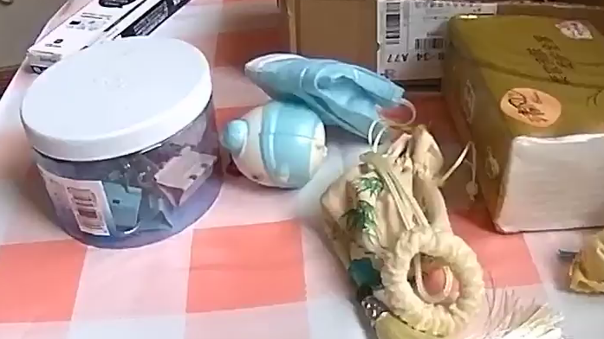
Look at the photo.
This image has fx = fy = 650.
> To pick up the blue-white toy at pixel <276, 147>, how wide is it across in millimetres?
49
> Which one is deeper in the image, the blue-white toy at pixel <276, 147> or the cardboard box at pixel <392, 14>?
cardboard box
